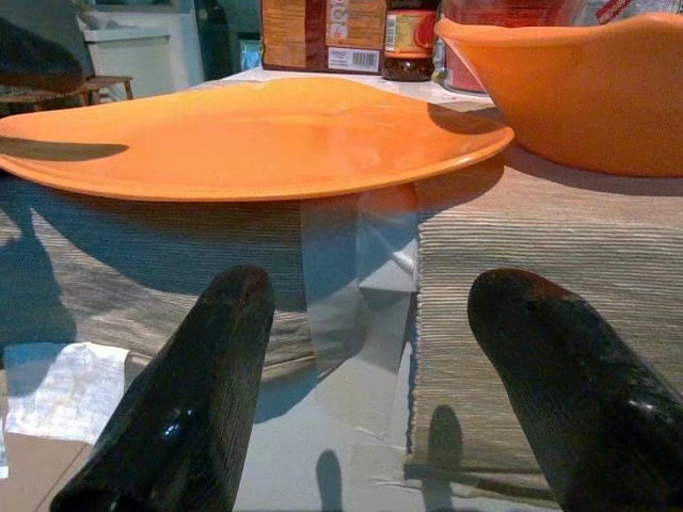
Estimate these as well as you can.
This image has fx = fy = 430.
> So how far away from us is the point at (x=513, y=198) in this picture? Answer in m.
0.163
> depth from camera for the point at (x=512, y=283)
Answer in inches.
3.5
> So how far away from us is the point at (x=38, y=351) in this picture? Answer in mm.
224
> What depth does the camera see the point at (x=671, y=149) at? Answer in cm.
16.8
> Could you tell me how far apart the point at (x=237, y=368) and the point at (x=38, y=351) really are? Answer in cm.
21.0
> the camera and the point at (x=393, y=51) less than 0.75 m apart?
yes
